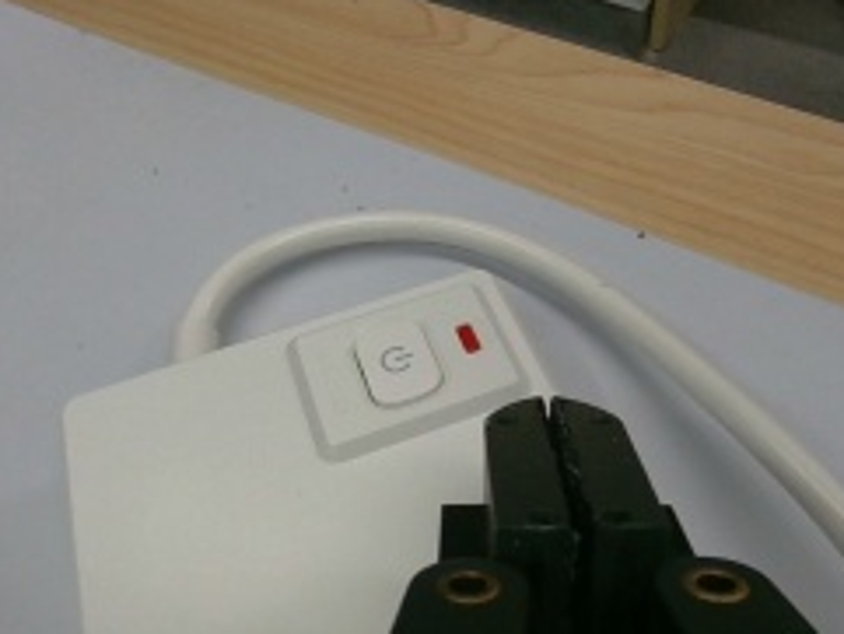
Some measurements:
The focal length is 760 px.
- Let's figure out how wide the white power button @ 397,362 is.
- About 0.5in.
